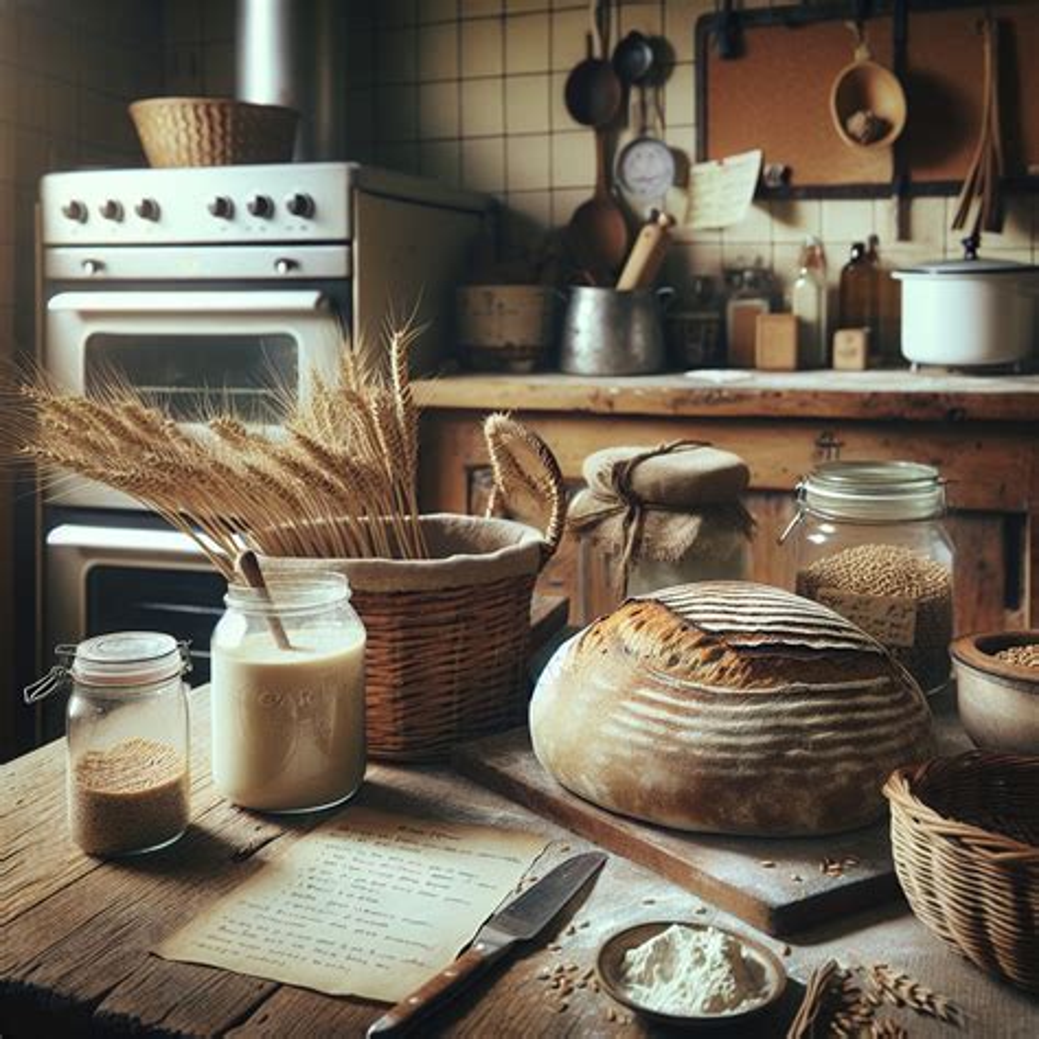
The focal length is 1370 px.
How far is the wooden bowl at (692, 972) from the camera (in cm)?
76.7
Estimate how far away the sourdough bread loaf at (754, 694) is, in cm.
95.7
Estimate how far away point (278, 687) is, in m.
1.023
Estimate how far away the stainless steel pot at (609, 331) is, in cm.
298.6
